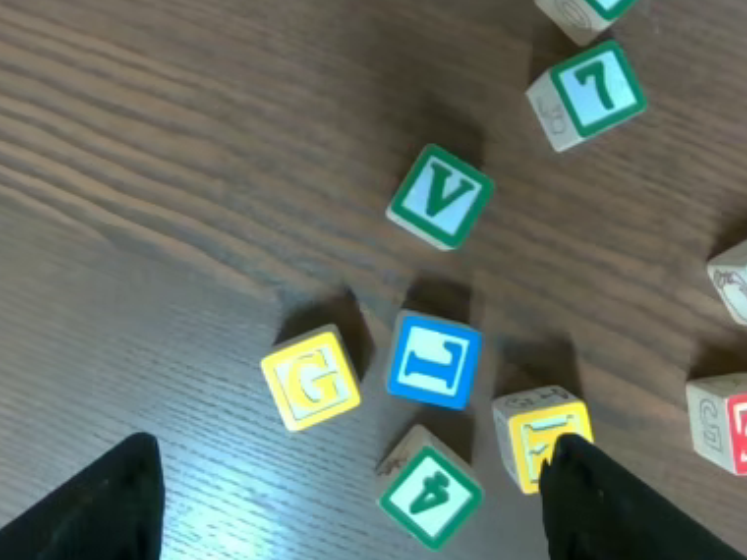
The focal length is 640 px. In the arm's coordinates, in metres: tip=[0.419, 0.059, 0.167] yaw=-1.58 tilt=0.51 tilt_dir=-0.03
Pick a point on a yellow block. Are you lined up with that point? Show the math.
Yellow block: at (307, 370)
Spot straight below the gripper: (339, 356)
Error right in the image ≈ -0.012 m
Error up in the image ≈ -0.005 m
Image right, in the arm's axes = (cos(yaw), sin(yaw)) = (cos(-1.58), sin(-1.58)) = (-0.009, -1.000)
Image up, in the arm's axes = (-sin(yaw), cos(yaw)) = (1.000, -0.009)
Move = error right × image right + error up × image up = -0.012 × (-0.009, -1.000) + (-0.005) × (1.000, -0.009) = (-0.005, 0.012) m
New position = tip + move = (0.419, 0.059) + (-0.005, 0.012) = (0.414, 0.071) m
Distance to move = √((-0.005)² + 0.012²) = 0.013 m
Lined up (within 0.02 m)? 0.013 < 0.02, so yes
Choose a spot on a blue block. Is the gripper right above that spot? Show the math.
Blue block: at (433, 362)
Spot straight below the gripper: (339, 356)
Error right in the image ≈ 0.035 m
Error up in the image ≈ -0.002 m
Image right, in the arm's axes = (cos(yaw), sin(yaw)) = (cos(-1.58), sin(-1.58)) = (-0.009, -1.000)
Image up, in the arm's axes = (-sin(yaw), cos(yaw)) = (1.000, -0.009)
Move = error right × image right + error up × image up = 0.035 × (-0.009, -1.000) + (-0.002) × (1.000, -0.009) = (-0.002, -0.035) m
New position = tip + move = (0.419, 0.059) + (-0.002, -0.035) = (0.417, 0.024) m
Distance to move = √((-0.002)² + (-0.035)²) = 0.035 m
Lined up (within 0.02 m)? 0.035 ≥ 0.02, so no
